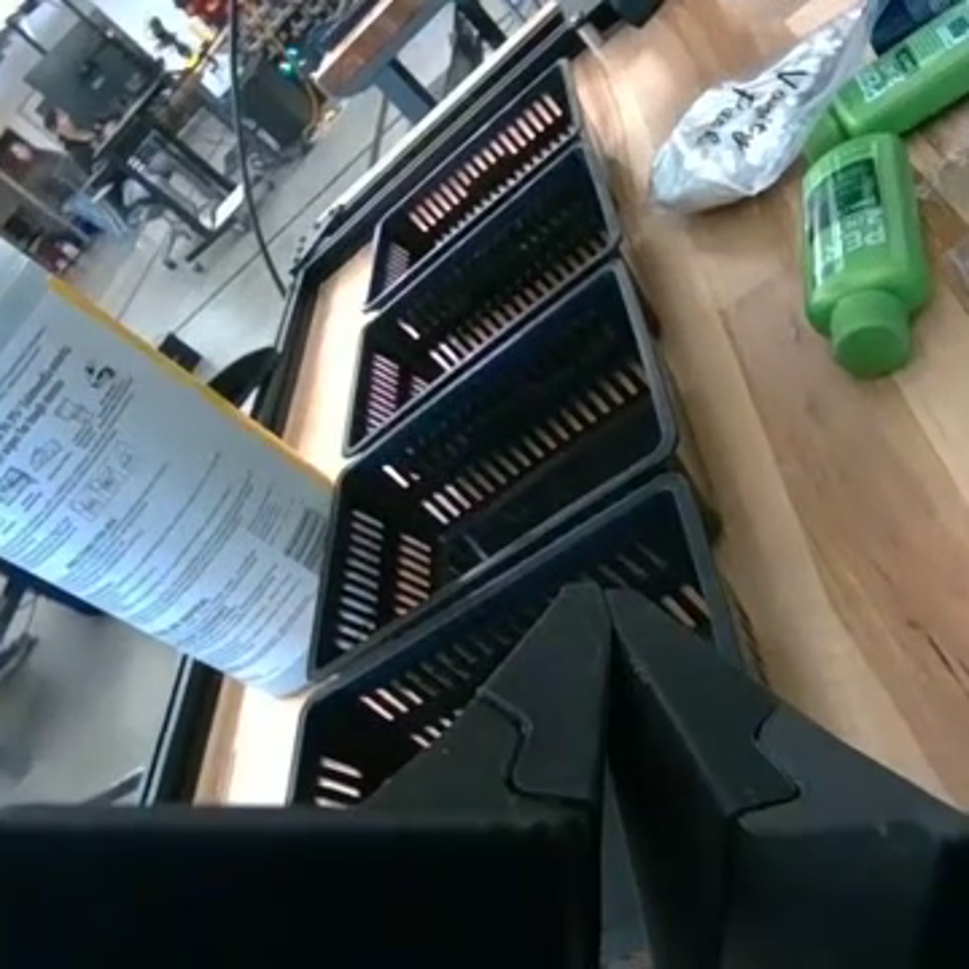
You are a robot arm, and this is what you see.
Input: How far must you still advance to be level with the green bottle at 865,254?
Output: 0.190m
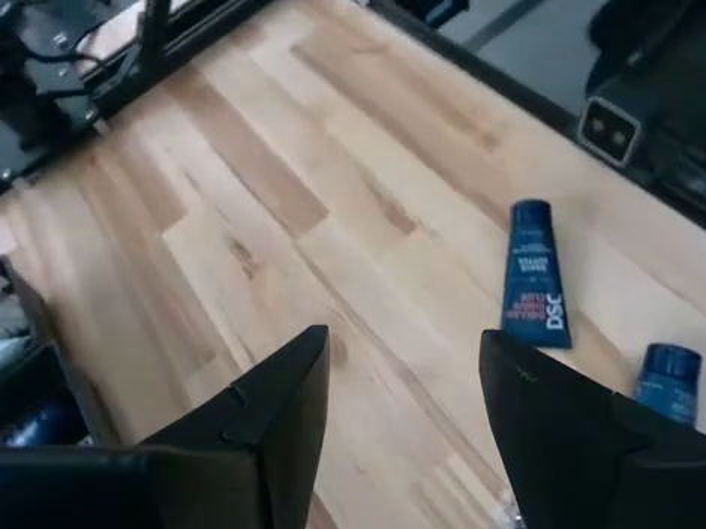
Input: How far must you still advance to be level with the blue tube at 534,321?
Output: 0.198m
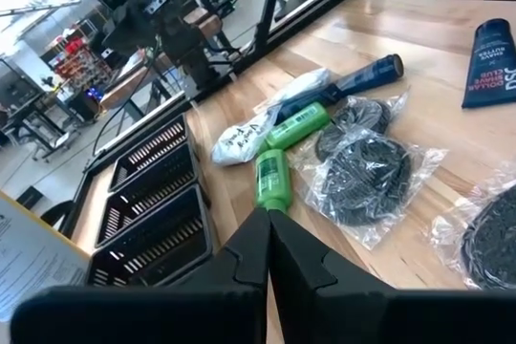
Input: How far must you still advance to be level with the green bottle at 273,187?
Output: 0.199m
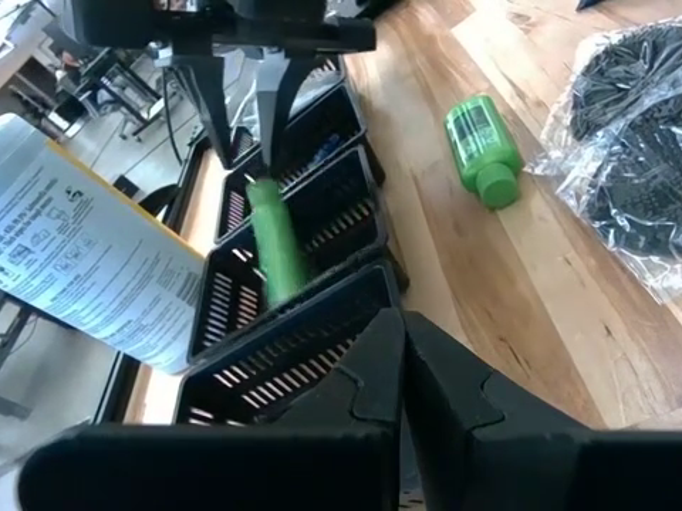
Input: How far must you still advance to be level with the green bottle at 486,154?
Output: 0.193m
